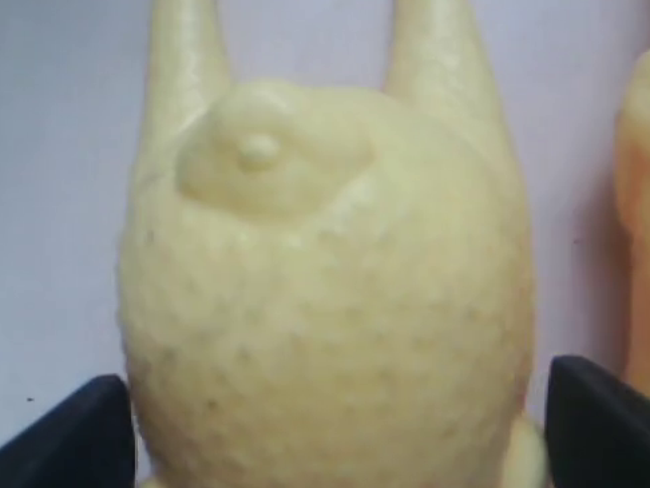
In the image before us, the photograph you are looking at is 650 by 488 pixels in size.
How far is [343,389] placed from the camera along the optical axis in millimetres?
90

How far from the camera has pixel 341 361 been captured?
89 millimetres

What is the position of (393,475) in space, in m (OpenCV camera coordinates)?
(0.010, 0.033, 0.094)

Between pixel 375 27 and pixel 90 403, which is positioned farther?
pixel 375 27

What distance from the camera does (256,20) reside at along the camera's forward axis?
0.179m

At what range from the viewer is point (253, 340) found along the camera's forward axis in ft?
0.293

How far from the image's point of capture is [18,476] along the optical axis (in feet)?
0.279

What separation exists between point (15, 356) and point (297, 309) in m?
0.132

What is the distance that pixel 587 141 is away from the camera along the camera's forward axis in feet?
0.562

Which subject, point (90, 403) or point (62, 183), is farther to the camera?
point (62, 183)

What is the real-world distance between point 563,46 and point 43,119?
144 millimetres

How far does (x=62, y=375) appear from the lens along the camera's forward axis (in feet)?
0.613

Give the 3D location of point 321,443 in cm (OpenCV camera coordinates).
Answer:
(0.0, 2.7, 9.1)

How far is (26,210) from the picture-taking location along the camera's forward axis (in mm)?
189

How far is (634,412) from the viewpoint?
0.094 meters

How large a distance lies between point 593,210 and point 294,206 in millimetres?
108

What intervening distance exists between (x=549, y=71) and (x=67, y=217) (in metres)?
0.137

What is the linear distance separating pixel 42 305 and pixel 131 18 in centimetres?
8.4

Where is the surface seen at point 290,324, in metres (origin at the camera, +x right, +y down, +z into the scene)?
(-0.005, 0.011, 0.089)

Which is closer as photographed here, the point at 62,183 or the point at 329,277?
the point at 329,277

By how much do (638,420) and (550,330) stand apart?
7.9 centimetres
